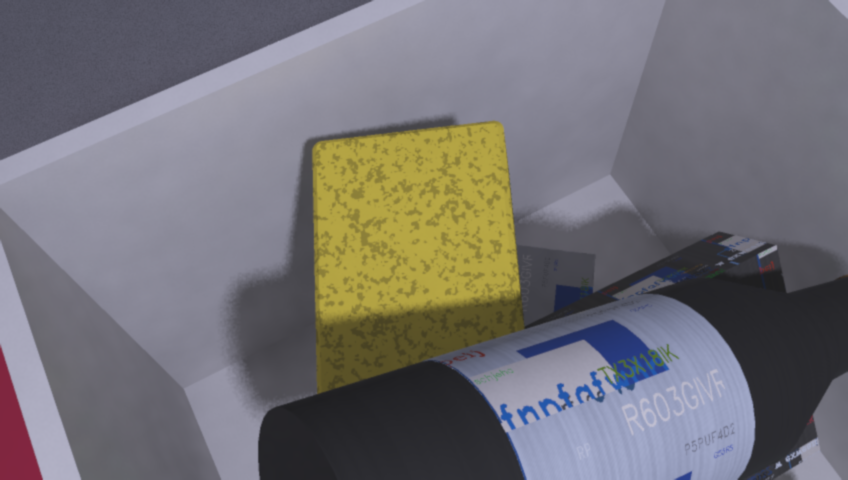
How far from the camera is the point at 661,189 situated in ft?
1.506

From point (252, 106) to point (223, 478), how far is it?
22.7 centimetres

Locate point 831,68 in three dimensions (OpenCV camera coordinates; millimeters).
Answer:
(148, -62, 301)

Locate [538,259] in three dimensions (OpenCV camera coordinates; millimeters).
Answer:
(57, 10, 412)

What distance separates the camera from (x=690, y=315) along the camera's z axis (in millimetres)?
226

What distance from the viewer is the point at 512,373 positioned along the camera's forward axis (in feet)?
0.641

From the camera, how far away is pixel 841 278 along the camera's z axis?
29.2cm

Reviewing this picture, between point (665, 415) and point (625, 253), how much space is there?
0.292 metres

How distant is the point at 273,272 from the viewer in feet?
1.315

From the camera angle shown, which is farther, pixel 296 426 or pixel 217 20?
pixel 217 20

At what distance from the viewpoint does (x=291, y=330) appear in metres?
0.466

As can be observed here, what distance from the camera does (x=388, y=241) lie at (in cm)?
27.8

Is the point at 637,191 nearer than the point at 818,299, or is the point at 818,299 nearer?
the point at 818,299

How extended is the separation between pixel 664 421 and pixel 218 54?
154.8cm

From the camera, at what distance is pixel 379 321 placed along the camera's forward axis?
0.885 feet

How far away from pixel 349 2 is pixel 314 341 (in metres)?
1.321

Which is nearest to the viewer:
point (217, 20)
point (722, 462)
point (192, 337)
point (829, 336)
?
point (722, 462)
